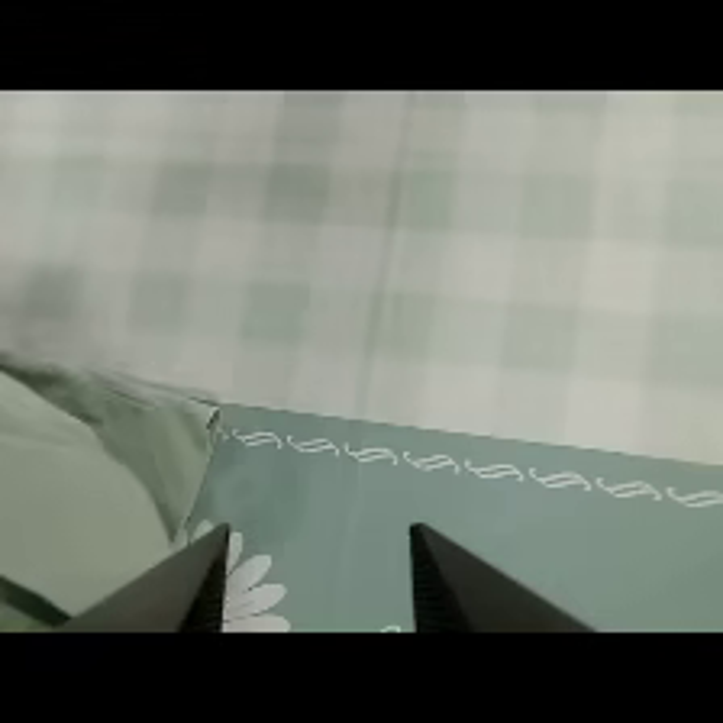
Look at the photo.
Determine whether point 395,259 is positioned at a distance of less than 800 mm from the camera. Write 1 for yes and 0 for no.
1
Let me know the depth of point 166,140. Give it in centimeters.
roughly 50.4 cm
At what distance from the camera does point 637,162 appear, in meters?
roughly 0.424 m
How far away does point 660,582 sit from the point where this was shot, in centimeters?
roughly 38.4 cm
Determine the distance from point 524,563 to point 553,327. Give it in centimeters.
roughly 13.3 cm
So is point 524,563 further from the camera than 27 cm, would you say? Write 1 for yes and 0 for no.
1
